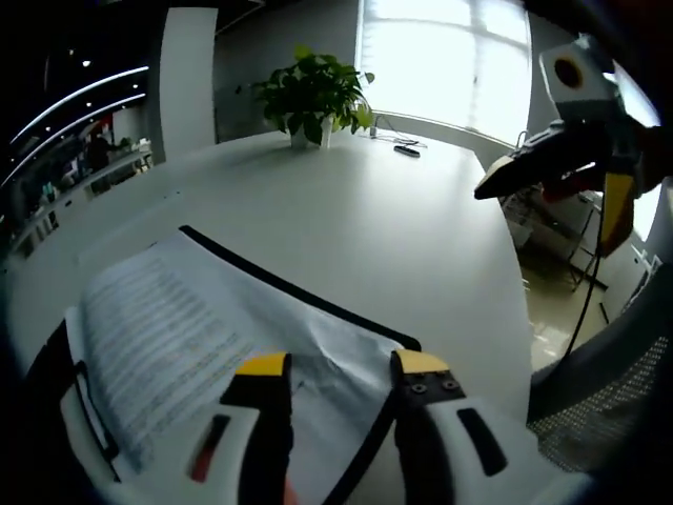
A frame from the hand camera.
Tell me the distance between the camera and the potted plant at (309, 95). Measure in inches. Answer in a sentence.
The potted plant at (309, 95) appears at a camera distance of 20.4 inches.
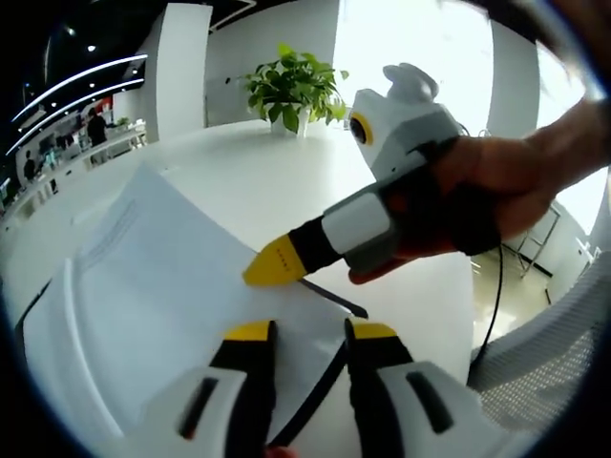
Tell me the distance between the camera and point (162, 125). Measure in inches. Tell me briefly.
Point (162, 125) appears at a camera distance of 69.7 inches.
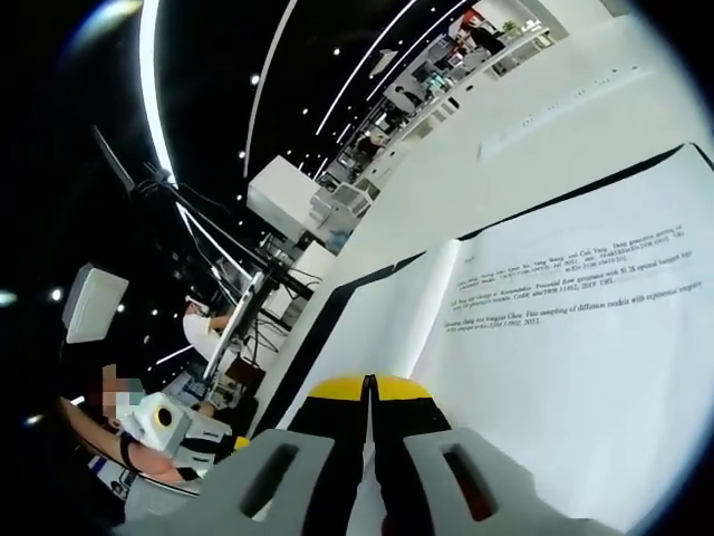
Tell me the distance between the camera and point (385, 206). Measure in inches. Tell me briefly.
Point (385, 206) appears at a camera distance of 20.2 inches.
